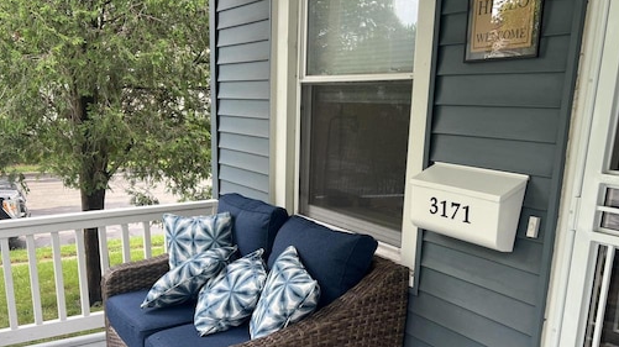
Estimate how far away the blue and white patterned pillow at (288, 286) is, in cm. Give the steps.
Endpoints: (290, 245), (253, 339)
Actual size: about 39.2 cm
Apparent size = sqrt((290 - 253)^2 + (339 - 245)^2) = 101 px
Focal length: about 580 px
Distance from the camera = focal length * actual size / apparent size = 580 * 39.2 / 101 = 225.1 cm
